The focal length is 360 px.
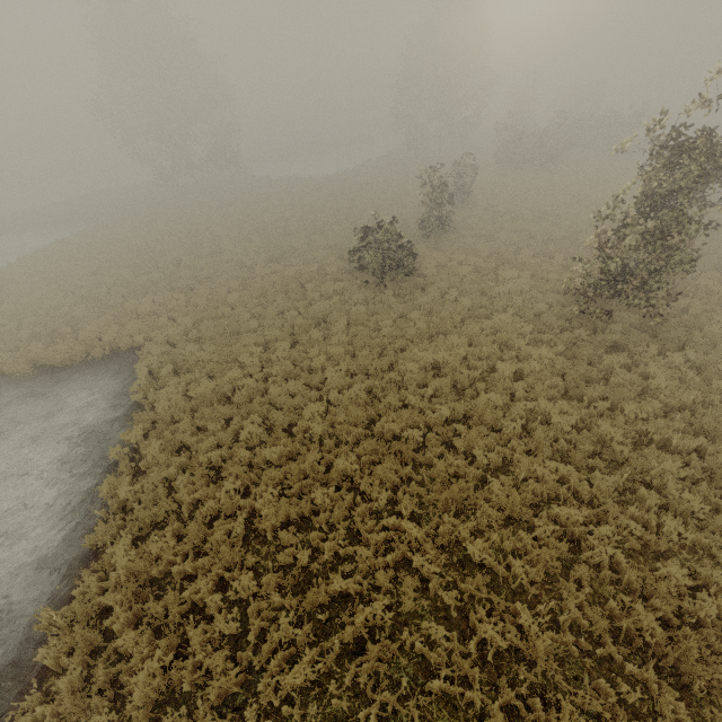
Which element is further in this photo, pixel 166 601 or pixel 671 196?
pixel 671 196

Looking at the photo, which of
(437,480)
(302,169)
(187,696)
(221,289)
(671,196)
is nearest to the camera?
(187,696)

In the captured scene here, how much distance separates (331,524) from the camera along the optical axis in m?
7.80

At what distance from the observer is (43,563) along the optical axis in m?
8.05

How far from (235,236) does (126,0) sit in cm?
2755

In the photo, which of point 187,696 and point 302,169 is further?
point 302,169

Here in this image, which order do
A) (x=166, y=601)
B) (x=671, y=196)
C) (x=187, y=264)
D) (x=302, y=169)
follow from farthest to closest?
(x=302, y=169)
(x=187, y=264)
(x=671, y=196)
(x=166, y=601)

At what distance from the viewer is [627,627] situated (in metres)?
5.79

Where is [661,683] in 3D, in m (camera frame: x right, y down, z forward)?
(4.37, 4.68, 5.25)

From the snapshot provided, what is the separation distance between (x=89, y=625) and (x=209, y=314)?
11.6 meters

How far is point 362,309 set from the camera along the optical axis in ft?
48.3

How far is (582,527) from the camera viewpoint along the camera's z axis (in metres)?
6.88

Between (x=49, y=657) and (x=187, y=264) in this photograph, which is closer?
(x=49, y=657)

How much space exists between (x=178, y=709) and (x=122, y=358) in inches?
497

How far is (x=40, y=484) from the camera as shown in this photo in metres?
9.98

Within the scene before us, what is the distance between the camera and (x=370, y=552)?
682 cm

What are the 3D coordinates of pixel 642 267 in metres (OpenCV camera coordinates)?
(8.72, -2.88, 11.18)

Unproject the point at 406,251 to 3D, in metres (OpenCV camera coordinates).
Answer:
(1.99, -4.79, 15.73)

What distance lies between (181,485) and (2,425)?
8.37m

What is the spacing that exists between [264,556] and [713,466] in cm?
955

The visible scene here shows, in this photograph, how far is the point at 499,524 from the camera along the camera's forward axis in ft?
24.7
